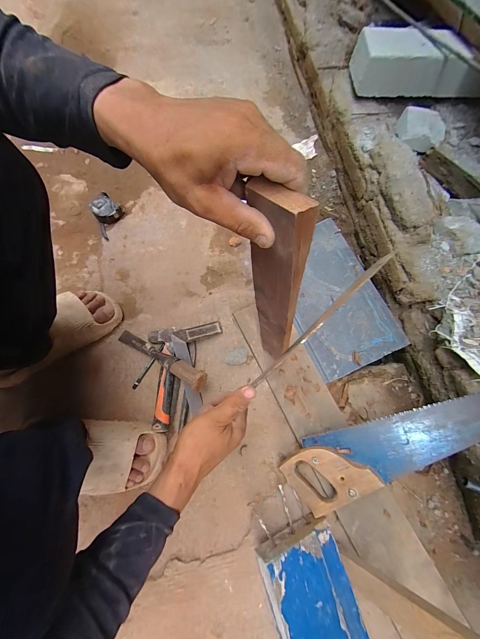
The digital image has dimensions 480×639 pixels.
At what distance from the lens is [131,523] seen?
26.7 centimetres

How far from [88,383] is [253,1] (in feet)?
4.318

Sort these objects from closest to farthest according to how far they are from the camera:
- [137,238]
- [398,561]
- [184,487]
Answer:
[184,487] < [398,561] < [137,238]

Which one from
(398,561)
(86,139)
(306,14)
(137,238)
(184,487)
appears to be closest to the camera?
(86,139)

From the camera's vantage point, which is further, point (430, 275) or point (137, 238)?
point (137, 238)

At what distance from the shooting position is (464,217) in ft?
1.651

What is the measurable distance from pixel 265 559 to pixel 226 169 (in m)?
0.550

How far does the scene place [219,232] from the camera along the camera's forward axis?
0.672 m

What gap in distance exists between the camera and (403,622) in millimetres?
350

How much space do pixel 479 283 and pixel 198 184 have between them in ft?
1.814

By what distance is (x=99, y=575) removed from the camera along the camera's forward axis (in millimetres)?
241

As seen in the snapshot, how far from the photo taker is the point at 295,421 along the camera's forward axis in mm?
523

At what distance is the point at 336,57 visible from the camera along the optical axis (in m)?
0.667

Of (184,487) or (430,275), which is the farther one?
(430,275)

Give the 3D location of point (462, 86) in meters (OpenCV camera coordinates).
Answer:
(0.499, -0.523, 0.576)

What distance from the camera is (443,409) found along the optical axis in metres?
0.433

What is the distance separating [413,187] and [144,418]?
2.345ft

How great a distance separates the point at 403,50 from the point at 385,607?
1.022 meters

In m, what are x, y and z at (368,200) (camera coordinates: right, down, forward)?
(0.295, -0.275, 0.592)

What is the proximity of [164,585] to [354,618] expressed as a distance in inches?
13.16

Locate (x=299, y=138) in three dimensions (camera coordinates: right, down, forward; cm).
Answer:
(18.0, -54.5, 77.3)

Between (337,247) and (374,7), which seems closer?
(337,247)

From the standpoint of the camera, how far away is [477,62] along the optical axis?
522 mm
